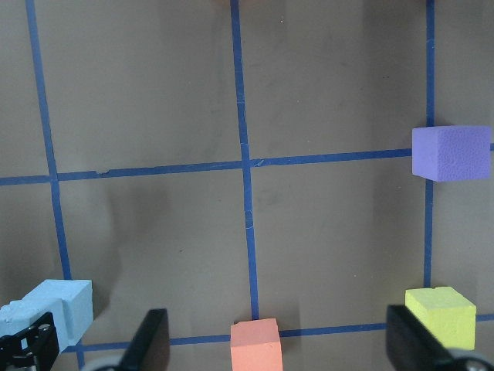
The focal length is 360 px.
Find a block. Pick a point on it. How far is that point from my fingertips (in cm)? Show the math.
Where the fingertips would meet: at (274, 314), depth ≈ 16.0 cm
Block: at (448, 154), depth ≈ 40.0 cm
Forward = object depth − fingertip depth = 40.0 − 16.0 = 24.0 cm
Right of the fingertips ≈ 21.2 cm
Down from the fingertips ≈ -9.3 cm
Distance = √(forward² + right² + down²) = √(24.0² + 21.2² + (-9.3)²) = 33.3 cm
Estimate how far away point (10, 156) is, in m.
0.451
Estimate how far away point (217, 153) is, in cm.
45.6
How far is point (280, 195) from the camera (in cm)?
46.7
